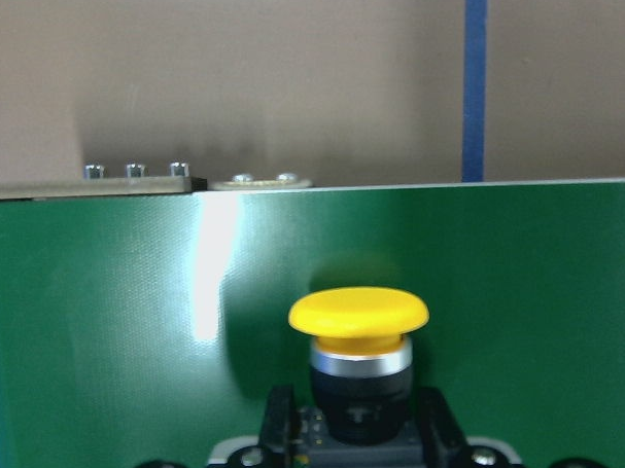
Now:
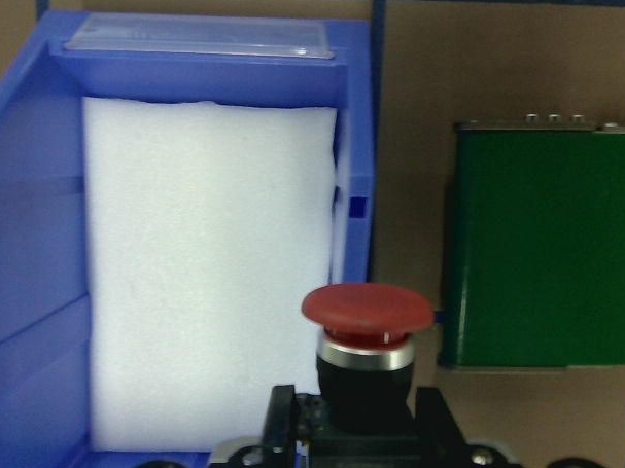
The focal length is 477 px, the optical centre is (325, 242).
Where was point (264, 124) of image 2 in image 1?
out of view
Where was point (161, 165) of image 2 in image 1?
out of view
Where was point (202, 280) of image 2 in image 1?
out of view
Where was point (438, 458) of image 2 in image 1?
on the gripper
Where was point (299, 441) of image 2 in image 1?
on the gripper
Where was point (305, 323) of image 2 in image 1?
out of view
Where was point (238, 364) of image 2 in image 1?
out of view
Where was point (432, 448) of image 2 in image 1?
on the gripper
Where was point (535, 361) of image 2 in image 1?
out of view
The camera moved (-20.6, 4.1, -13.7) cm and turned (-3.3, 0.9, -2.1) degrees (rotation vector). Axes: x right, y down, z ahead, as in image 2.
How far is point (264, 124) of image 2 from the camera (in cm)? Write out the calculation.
Match in image 1: out of view, so can't triangulate
Estimated depth ~ 32.4 cm
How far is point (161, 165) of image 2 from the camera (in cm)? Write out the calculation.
Match in image 1: out of view, so can't triangulate
Estimated depth ~ 32.6 cm
